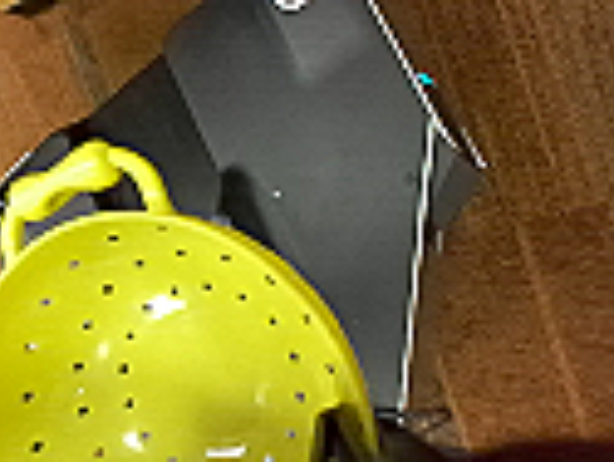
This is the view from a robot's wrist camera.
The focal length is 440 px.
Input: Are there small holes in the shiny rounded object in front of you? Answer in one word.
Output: Yes
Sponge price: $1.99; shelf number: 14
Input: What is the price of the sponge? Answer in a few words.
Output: $1.99
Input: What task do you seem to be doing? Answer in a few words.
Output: Possibly handling a yellow colander
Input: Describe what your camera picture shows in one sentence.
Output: A bright yellow colander with a looped handle is at the lower left, next to a dark grey, angular object with pale edges, with a brown wooden surface around them.
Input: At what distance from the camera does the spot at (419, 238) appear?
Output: I'd estimate 44.0 centimetres.
